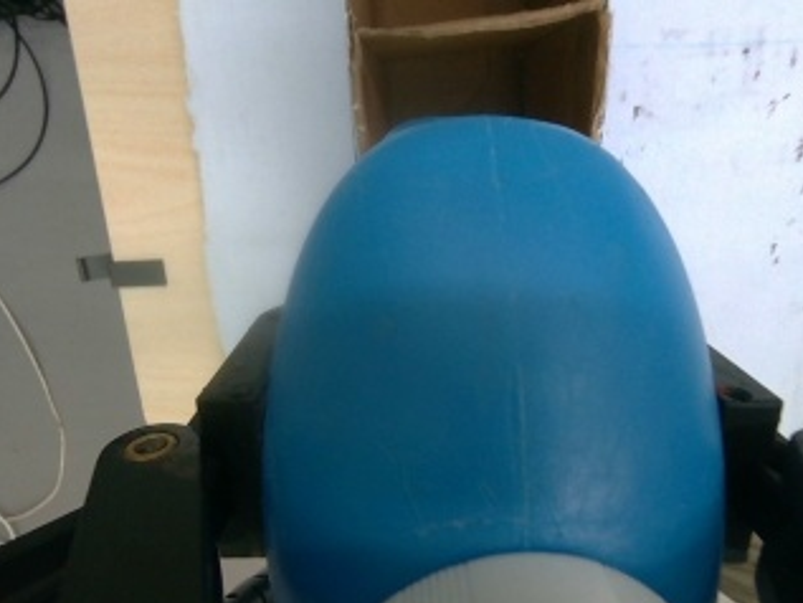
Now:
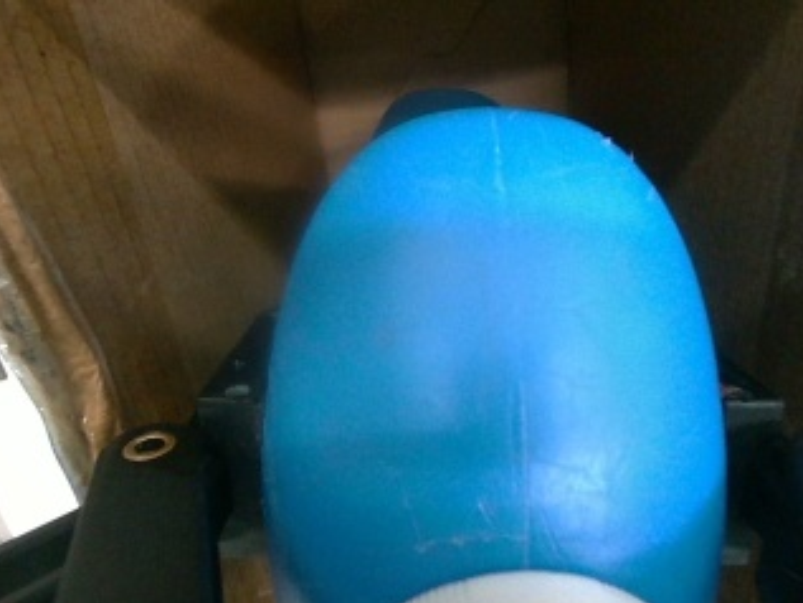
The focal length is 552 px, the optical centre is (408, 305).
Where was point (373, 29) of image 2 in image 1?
[428, 90]
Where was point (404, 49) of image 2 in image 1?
[442, 101]
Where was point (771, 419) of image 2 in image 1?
on the gripper
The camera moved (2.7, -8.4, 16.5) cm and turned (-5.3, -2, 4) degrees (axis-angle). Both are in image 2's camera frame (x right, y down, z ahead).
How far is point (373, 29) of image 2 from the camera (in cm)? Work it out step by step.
Match in image 1: (428, 90)
Lens distortion: small
Without the rotation = (428, 90) rotated by (5.3, 2, -4) degrees = (431, 27)
Shift in x = 431 - 373 = 58 px
Pixels from centre = 431 - 408 = 23 px
Depth = (focal length * move right - pixels from centre * move ahead) / shift = (552 * 2.7 - 23 * 16.5) / 58 = (1490.4 - 379.5) / 58 = 1110.9 / 58 = 19.2 cm
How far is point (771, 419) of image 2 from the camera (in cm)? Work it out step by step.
Match in image 1: it moves with the camera, so can't triangulate
Estimated depth: about 7.7 cm
